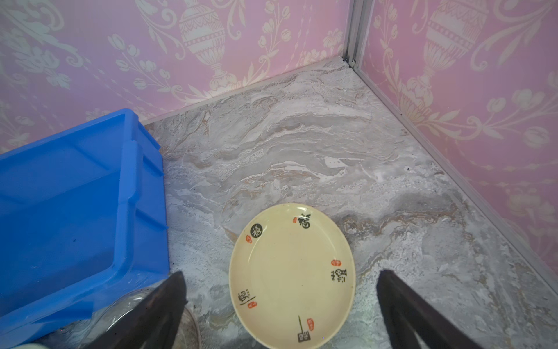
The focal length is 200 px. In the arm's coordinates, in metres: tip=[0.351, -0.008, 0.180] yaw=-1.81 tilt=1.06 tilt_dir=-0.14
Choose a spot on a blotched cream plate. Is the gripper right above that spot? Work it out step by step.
Blotched cream plate: pixel (291, 269)
Going straight down, the gripper lands at: (303, 300)
Offset right in the picture ≈ -0.014 m
Offset up in the picture ≈ 0.032 m
Picture right, in the arm's axes = (cos(yaw), sin(yaw)) = (cos(-1.81), sin(-1.81)) = (-0.237, -0.972)
Picture up, in the arm's axes = (-sin(yaw), cos(yaw)) = (0.972, -0.237)
Move = offset right × picture right + offset up × picture up = -0.014 × (-0.237, -0.972) + 0.032 × (0.972, -0.237) = (0.034, 0.006) m
Target = tip + move = (0.351, -0.008) + (0.034, 0.006) = (0.385, -0.002) m
Length of the move = √(0.034² + 0.006²) = 0.035 m
Lined up (within 0.02 m)? 0.035 ≥ 0.02, so no
